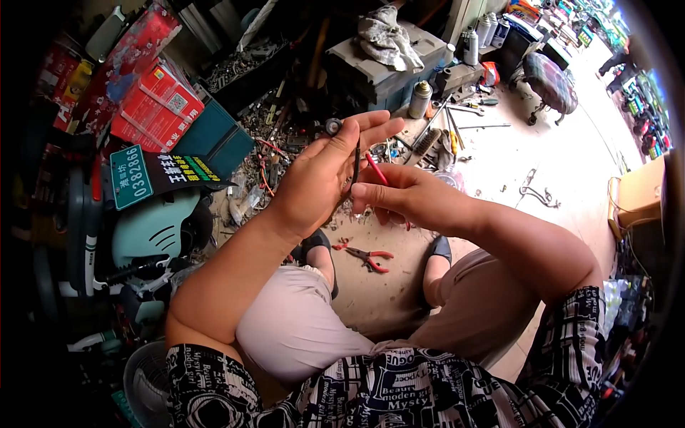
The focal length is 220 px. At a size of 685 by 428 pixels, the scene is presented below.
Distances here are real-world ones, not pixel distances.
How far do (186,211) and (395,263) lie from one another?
2.075ft

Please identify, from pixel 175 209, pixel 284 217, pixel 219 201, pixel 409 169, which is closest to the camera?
pixel 284 217

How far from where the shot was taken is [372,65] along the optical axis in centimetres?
48.2

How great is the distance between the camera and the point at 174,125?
404 mm

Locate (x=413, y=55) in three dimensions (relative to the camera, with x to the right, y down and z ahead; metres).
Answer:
(0.183, -0.403, 0.469)

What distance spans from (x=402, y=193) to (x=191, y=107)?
1.779ft

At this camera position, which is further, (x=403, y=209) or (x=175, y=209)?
(x=175, y=209)

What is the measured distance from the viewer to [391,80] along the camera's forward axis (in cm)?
51.1

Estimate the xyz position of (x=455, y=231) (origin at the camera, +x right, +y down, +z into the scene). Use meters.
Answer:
(0.110, 0.025, 0.198)

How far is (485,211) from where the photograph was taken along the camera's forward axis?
18.2cm

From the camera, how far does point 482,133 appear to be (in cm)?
71.1

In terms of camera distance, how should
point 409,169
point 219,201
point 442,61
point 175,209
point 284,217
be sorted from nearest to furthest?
point 284,217 < point 409,169 < point 175,209 < point 442,61 < point 219,201

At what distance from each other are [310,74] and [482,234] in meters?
0.783

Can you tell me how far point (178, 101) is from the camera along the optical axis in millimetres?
368

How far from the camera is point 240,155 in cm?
75.9

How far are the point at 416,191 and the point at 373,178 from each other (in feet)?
0.186

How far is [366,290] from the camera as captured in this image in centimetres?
66.2

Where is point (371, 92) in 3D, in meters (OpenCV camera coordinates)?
(0.070, -0.303, 0.534)

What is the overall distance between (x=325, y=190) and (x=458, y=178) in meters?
0.598

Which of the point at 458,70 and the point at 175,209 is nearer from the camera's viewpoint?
the point at 175,209

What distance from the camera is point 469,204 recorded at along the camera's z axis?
7.41 inches

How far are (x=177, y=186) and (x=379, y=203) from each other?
1.357ft

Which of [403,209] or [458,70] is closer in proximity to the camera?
[403,209]
